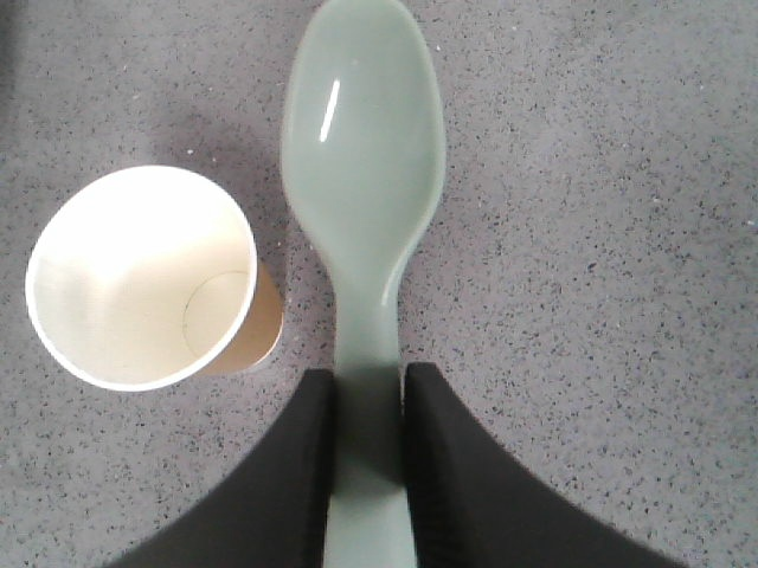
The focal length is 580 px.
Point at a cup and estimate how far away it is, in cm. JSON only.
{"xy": [151, 292], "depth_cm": 31.0}
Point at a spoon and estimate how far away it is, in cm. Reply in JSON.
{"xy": [364, 129], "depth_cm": 14.4}
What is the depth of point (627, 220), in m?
0.354
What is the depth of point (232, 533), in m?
0.064
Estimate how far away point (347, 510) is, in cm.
10.8
